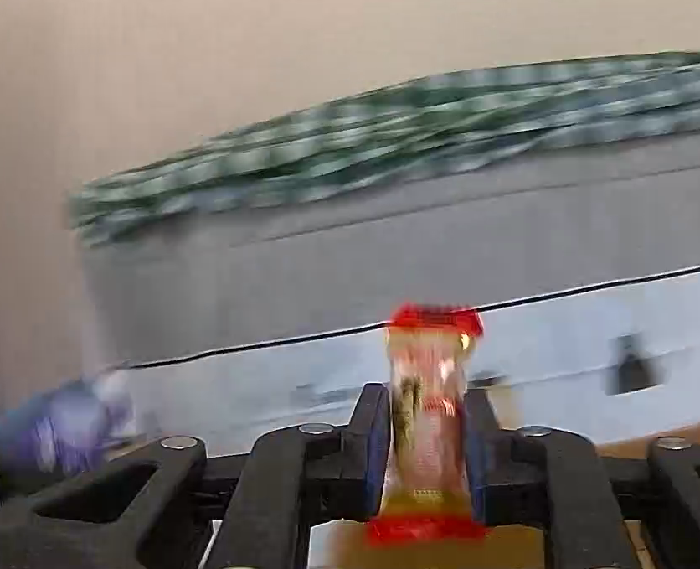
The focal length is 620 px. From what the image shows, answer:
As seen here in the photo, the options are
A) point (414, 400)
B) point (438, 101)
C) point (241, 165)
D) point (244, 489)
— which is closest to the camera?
point (244, 489)

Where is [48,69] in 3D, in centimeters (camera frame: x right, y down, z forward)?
(-54.8, -37.0, 98.1)

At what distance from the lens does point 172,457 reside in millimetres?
89

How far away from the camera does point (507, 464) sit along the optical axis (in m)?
0.093

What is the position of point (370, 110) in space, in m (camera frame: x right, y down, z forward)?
(0.026, -0.244, 0.860)

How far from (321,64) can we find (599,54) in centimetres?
41.9

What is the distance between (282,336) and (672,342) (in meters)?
0.448

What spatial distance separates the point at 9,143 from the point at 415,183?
2.523 feet

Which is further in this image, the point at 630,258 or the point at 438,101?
the point at 438,101

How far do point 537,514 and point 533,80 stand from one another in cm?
85.3

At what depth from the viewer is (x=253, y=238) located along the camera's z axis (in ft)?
2.509

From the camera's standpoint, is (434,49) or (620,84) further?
(434,49)

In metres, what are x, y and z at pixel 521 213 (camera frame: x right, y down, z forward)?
(0.196, -0.082, 0.701)

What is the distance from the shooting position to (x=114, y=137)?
974mm

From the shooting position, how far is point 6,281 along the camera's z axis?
1.039 metres

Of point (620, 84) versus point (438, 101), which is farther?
point (438, 101)

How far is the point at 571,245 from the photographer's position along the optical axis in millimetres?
681

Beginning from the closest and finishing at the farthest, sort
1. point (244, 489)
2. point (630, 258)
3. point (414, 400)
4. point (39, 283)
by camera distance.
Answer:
point (244, 489), point (414, 400), point (630, 258), point (39, 283)

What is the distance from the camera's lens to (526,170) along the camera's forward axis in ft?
2.322

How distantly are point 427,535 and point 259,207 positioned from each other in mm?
673

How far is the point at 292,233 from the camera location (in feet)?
2.481

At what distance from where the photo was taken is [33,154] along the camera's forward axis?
1.003 meters

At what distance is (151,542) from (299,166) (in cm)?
69.4
